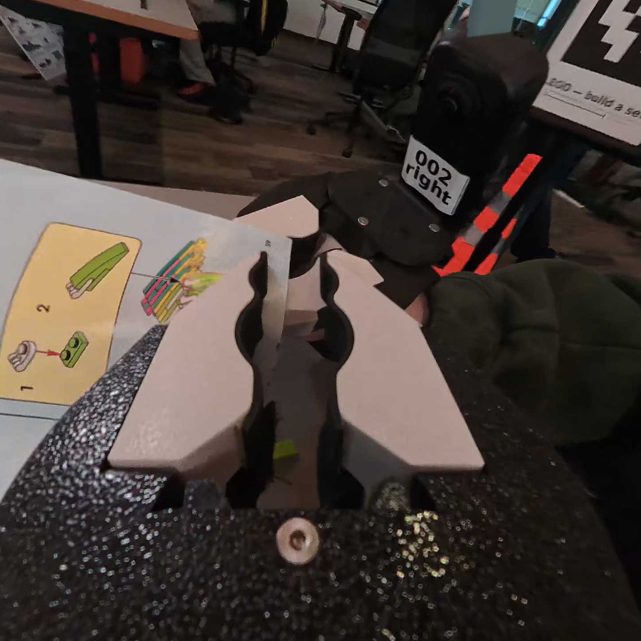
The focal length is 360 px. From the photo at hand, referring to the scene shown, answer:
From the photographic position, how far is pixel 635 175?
11.996 ft

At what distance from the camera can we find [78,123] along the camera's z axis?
120.8 cm

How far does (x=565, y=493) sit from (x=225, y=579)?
0.055 metres

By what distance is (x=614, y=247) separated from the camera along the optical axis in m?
2.922

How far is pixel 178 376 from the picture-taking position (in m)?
0.079

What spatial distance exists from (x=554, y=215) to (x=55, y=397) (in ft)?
12.242

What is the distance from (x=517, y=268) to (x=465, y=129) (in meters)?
0.157

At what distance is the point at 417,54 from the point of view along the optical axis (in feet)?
7.353

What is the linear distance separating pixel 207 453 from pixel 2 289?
107mm

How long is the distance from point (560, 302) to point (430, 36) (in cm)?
267.0

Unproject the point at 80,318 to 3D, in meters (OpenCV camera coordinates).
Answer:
(-0.085, -0.001, 0.120)

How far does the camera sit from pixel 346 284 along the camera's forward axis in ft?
0.370

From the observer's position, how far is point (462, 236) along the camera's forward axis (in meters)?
1.145

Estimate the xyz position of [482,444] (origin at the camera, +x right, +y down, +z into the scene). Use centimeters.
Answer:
(3.0, 2.2, 7.2)

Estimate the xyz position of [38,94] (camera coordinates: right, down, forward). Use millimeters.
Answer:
(-1596, -1285, 1796)

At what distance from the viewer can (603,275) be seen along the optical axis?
0.283 m

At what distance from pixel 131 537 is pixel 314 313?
106 mm

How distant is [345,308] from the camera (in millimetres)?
103
